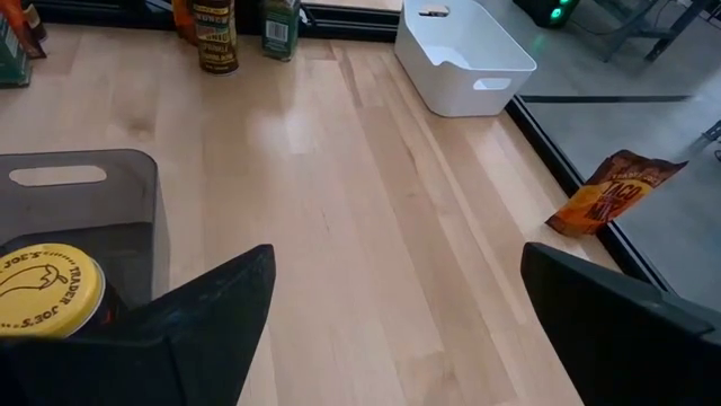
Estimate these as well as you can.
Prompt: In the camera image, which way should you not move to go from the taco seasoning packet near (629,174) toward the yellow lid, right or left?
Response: right

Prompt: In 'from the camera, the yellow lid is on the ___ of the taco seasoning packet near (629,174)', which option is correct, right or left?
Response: left

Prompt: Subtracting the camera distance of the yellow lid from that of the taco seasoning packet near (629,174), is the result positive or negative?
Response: positive

